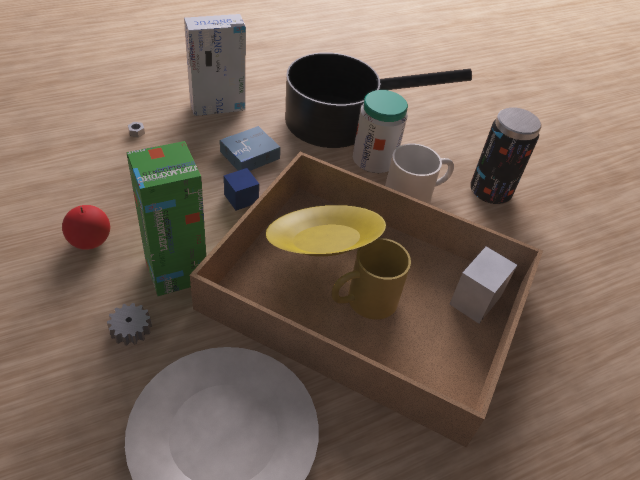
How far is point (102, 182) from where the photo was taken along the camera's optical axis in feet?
3.253

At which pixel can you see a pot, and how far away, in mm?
[341, 87], 1198 mm

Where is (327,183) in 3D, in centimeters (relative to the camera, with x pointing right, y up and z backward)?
(1.2, 9.2, -98.4)

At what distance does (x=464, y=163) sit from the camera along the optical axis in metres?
1.115

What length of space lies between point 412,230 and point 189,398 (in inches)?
16.95

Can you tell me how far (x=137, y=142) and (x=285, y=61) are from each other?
39.3 centimetres

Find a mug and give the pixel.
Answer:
(420, 165)

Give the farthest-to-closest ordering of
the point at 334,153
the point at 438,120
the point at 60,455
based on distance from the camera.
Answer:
the point at 438,120 > the point at 334,153 > the point at 60,455

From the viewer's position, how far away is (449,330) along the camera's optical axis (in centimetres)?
85.4

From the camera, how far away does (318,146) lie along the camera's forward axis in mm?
1108

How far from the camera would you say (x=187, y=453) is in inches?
27.55

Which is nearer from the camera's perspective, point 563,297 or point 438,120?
point 563,297

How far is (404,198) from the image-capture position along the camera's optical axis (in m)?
0.928

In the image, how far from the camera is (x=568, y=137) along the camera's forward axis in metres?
1.202

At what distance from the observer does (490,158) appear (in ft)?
3.241

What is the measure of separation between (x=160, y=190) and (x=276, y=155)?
376mm

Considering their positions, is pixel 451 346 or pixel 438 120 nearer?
pixel 451 346

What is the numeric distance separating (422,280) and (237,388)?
323 mm

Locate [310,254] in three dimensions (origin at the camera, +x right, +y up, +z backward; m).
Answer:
(-0.013, -0.019, -0.811)
